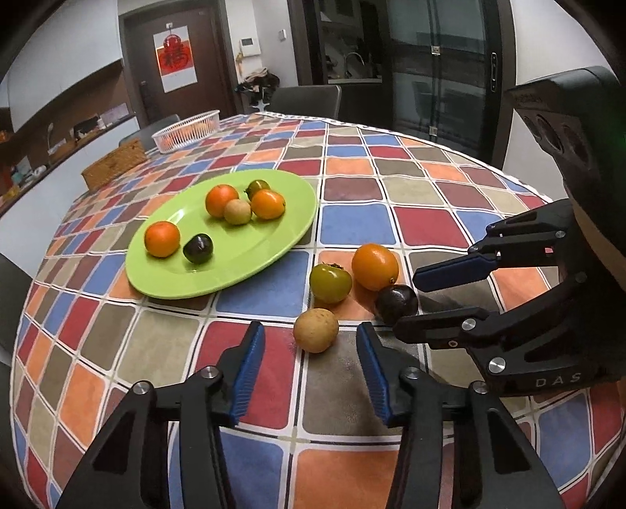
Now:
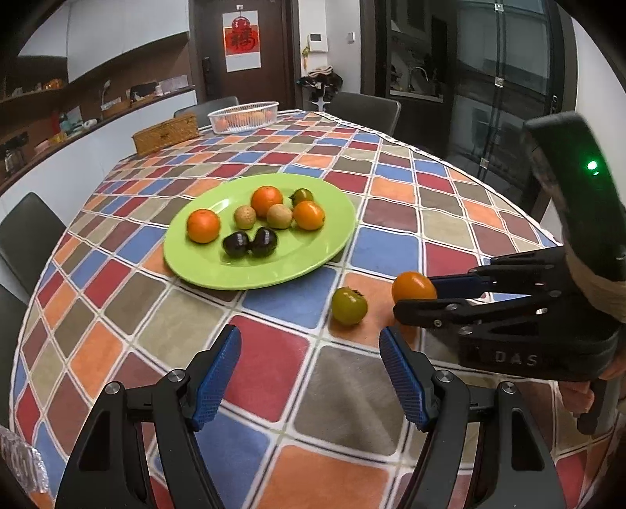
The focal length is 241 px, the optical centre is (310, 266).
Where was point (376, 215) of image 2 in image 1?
[337, 192]
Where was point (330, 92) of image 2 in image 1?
[269, 93]
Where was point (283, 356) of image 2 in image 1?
[273, 353]
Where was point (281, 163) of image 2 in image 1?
[231, 165]
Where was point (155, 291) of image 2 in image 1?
[125, 317]
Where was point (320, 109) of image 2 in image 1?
[261, 110]
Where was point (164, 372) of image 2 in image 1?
hidden
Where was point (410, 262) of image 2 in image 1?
[383, 229]
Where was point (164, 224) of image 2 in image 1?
[124, 249]
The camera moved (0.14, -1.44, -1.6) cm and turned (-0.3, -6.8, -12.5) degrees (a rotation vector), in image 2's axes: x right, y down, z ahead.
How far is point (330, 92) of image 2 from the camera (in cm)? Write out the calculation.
In image 1: (269, 93)
Lens distortion: too large to triangulate
Estimated depth ≈ 172.7 cm
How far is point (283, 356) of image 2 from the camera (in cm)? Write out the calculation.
In image 1: (273, 353)
Lens distortion: small
With the camera's turn undone = (273, 353) rotated by (0.3, 6.8, 12.5) degrees = (284, 343)
Disparity in y = 343 - 356 = -13 px
Pixels from centre = 343 - 266 = 77 px
Depth = (focal length * move down - pixels from centre * move ahead) / disparity = (241 * (-1.44) - 77 * (-1.6)) / (-13) = (-347.04 - (-123.2)) / (-13) = -223.84 / (-13) = 17.2 cm
